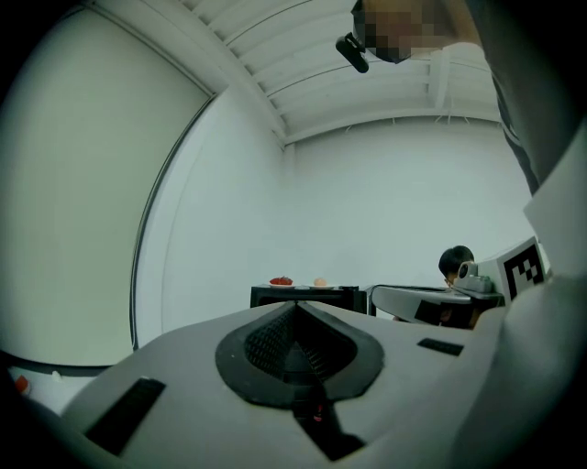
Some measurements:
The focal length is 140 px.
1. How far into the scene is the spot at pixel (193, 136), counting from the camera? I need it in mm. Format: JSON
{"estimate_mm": 613}
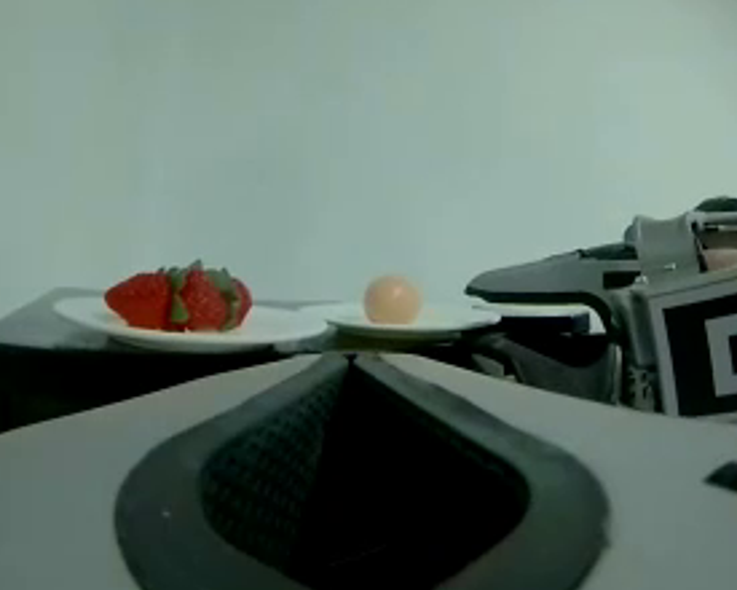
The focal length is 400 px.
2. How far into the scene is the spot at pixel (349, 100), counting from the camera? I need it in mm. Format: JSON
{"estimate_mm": 920}
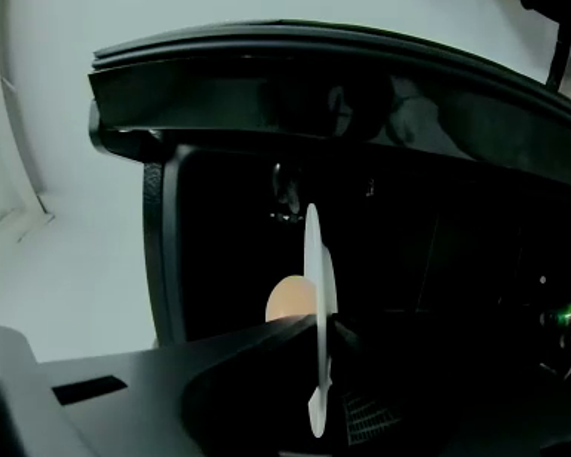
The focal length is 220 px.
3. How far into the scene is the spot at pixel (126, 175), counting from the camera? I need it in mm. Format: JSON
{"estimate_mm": 843}
